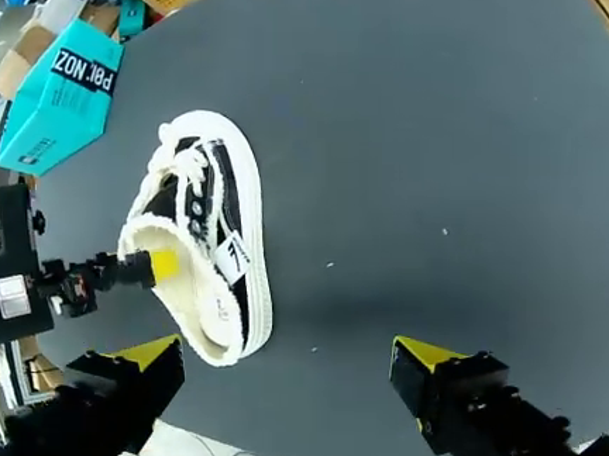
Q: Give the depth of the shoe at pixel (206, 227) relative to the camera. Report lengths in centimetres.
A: About 23.1 centimetres.
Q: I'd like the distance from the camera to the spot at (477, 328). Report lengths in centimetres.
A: 21.5 centimetres or so.
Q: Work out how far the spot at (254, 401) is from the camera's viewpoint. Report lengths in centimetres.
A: It's 27.3 centimetres away.
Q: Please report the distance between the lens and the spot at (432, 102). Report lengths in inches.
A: It's roughly 9.8 inches from the lens.
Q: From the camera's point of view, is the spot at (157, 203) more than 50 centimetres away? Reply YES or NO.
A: NO.
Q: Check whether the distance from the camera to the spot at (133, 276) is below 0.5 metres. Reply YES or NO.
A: YES.
